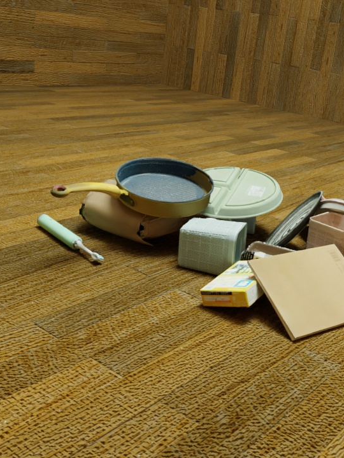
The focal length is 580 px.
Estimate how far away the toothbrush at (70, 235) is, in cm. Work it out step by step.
Edges: (38, 216), (102, 262)
True size parallel to the image plane ~ 15.2 cm
Apparent size = sqrt((102 - 38)**2 + (262 - 216)**2) = 79 px
Distance = focal length * true size / apparent size = 580 * 15.2 / 79 = 111.6 cm
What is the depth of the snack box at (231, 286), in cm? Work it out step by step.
Edges: (200, 291), (263, 292)
True size parallel to the image plane ~ 10.6 cm
Apparent size = sqrt((263 - 200)**2 + (292 - 291)**2) = 63 px
Distance = focal length * true size / apparent size = 580 * 10.6 / 63 = 97.6 cm
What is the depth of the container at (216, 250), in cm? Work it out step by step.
Edges: (178, 245), (246, 245)
True size parallel to the image plane ~ 12.8 cm
Apparent size = 246 - 178 = 68 px
Distance = focal length * true size / apparent size = 580 * 12.8 / 68 = 109.2 cm
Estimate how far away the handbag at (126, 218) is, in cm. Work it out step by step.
Edges: (82, 202), (177, 231)
True size parallel to the image plane ~ 20.5 cm
Apparent size = sqrt((177 - 82)**2 + (231 - 202)**2) = 99 px
Distance = focal length * true size / apparent size = 580 * 20.5 / 99 = 120.1 cm
